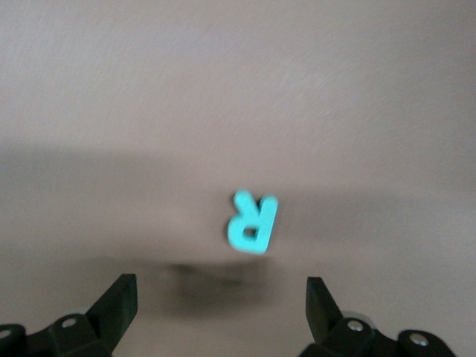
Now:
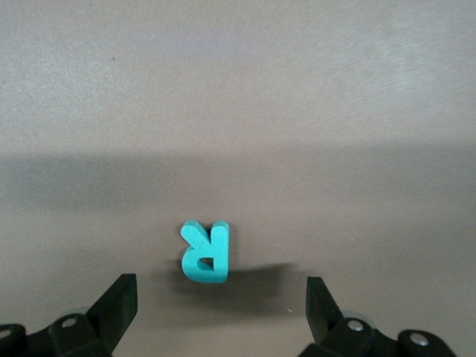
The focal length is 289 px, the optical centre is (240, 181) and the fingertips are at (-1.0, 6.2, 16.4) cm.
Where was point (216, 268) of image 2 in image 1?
[258, 239]
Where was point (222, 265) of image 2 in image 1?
[264, 236]
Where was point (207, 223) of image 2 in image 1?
[258, 195]
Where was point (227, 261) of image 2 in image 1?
[270, 233]
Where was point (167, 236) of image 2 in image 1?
[219, 202]
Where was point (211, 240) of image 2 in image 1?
[260, 212]
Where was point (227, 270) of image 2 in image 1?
[268, 242]
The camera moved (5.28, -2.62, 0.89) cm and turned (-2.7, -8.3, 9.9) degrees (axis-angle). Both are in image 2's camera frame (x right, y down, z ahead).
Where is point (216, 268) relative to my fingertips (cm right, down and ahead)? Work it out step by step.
Same point in image 1: (258, 239)
Lens distortion: small
Corrected for the turn = (258, 239) rotated by (2.7, 8.3, -9.9) degrees = (309, 218)
Disparity in x = 309 - 216 = 93 px
Pixels from centre = 309 - 240 = 69 px
Depth = (focal length * move right - pixels from centre * move ahead) / disparity = (289 * 5.28 - 69 * 0.89) / 93 = (1525.92 - 61.41) / 93 = 1464.51 / 93 = 15.7 cm
Right of the camera = (x - centre x) * depth / focal length = (216 - 240) * 15.7 / 289 = -1.3 cm
Down from the camera = (y - centre y) * depth / focal length = (268 - 181) * 15.7 / 289 = 4.7 cm
Offset = (right, down, depth) - fingertips = (-1.3, 4.7, 15.7) - (-1.0, 6.2, 16.4) = (-0.3, -1.5, -0.7) cm
Would closing now pinch that exact spot? maybe
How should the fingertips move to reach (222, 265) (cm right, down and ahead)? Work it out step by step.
Same point in image 1: (264, 236)
Lens distortion: small
Corrected for the turn = (264, 236) rotated by (2.7, 8.3, -9.9) degrees = (315, 215)
Disparity in x = 315 - 222 = 93 px
Pixels from centre = 315 - 240 = 75 px
Depth = (focal length * move right - pixels from centre * move ahead) / disparity = (289 * 5.28 - 75 * 0.89) / 93 = (1525.92 - 66.75) / 93 = 1459.17 / 93 = 15.7 cm
Right of the camera = (x - centre x) * depth / focal length = (222 - 240) * 15.7 / 289 = -1.0 cm
Down from the camera = (y - centre y) * depth / focal length = (265 - 181) * 15.7 / 289 = 4.6 cm
Offset = (right, down, depth) - fingertips = (-1.0, 4.6, 15.7) - (-1.0, 6.2, 16.4) = (0.0, -1.6, -0.7) cm
Would closing now pinch that exact spot? maybe
